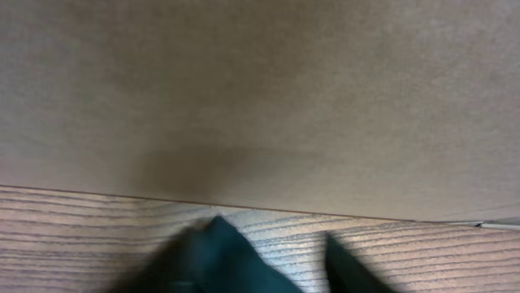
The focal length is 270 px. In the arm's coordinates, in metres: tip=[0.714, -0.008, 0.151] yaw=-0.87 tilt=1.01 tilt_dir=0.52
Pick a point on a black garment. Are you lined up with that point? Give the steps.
Black garment: at (210, 263)
Going straight down, the gripper lands at: (215, 269)
Offset right in the image ≈ -0.005 m
Offset up in the image ≈ 0.004 m
Image right, in the arm's axes = (cos(yaw), sin(yaw)) = (cos(-0.87), sin(-0.87)) = (0.645, -0.764)
Image up, in the arm's axes = (-sin(yaw), cos(yaw)) = (0.764, 0.645)
Move = offset right · image right + offset up · image up = -0.005 · (0.645, -0.764) + 0.004 · (0.764, 0.645) = (0.000, 0.006) m
New position = tip + move = (0.714, -0.008) + (0.000, 0.006) = (0.714, -0.002) m
Distance to move = √(0.000² + 0.006²) = 0.006 m
Lined up (within 0.02 m)? 0.006 < 0.02, so yes
